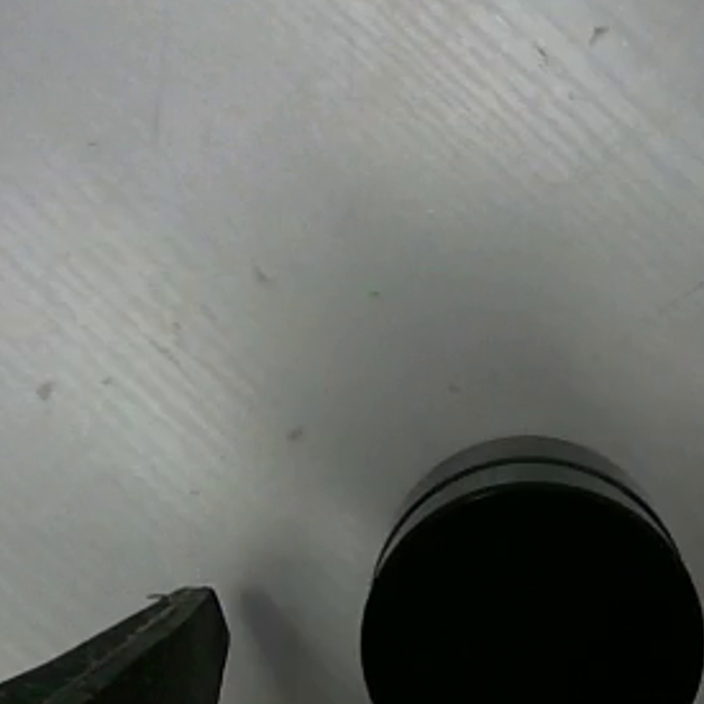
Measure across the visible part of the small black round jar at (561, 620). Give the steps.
Real span: about 4.5 cm
Opposite edges: (364, 620), (700, 620)
Span in the image = 700 - 364 = 336 px
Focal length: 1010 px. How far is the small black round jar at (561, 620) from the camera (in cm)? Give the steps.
Depth = focal length * real span / span in the image = 1010 * 4.5 / 336 = 13.5 cm
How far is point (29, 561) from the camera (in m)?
0.16
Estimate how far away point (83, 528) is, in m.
0.16
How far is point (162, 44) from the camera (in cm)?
14.4
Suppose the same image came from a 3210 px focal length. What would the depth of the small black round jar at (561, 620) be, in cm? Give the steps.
Depth = focal length * real span / span in the image = 3210 * 4.5 / 336 = 43.0 cm
